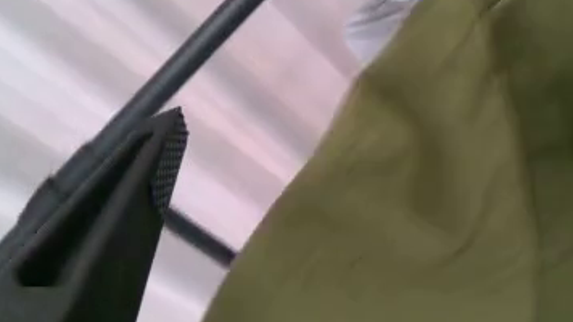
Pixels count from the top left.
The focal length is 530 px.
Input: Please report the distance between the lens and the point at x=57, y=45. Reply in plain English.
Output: The distance from the camera to the point at x=57, y=45 is 39.2 inches.
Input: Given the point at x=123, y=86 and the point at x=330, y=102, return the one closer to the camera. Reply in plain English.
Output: Weighing the point at x=123, y=86 against the point at x=330, y=102 for camera distance, the nearer is the point at x=123, y=86.
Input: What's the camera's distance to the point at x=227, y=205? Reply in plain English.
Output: Seen from the camera, the point at x=227, y=205 lies at a depth of 49.7 inches.
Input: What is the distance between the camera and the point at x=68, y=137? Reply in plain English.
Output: The z-distance from the camera to the point at x=68, y=137 is 42.0 inches.
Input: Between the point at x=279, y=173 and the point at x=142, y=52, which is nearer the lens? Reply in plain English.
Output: Of the point at x=279, y=173 and the point at x=142, y=52, the one nearer the lens is the point at x=142, y=52.
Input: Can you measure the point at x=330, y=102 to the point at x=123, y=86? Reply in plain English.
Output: The real-world distance between the point at x=330, y=102 and the point at x=123, y=86 is approximately 17.8 inches.
